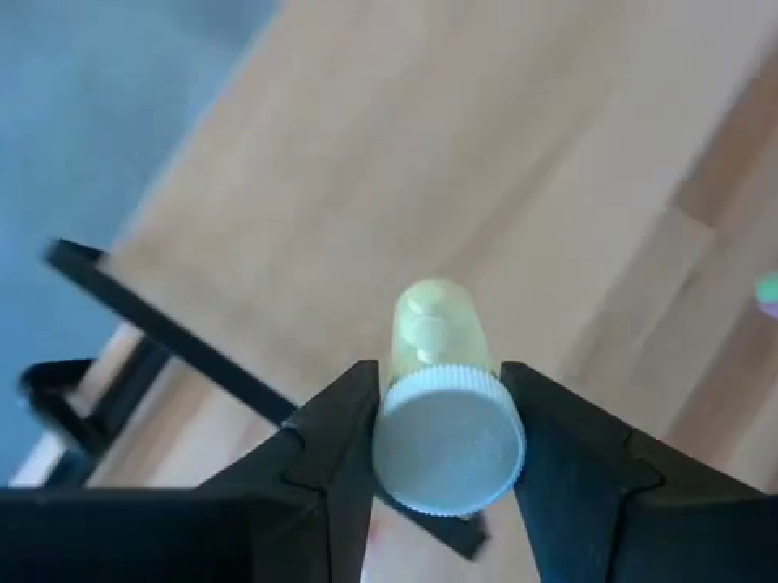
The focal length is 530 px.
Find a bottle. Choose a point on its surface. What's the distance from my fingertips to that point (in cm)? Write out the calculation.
Where the fingertips would meet: at (449, 387), depth ≈ 11.0 cm
Bottle: at (449, 439), depth ≈ 8.6 cm
Forward = object depth - fingertip depth = 8.6 - 11.0 = -2.4 cm
Right of the fingertips ≈ -0.2 cm
Down from the fingertips ≈ 0.4 cm
Distance = √(forward² + right² + down²) = √((-2.4)² + (-0.2)² + 0.4²) = 2.4 cm
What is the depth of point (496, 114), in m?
0.23
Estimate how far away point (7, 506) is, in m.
0.03
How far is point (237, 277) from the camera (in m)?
0.23
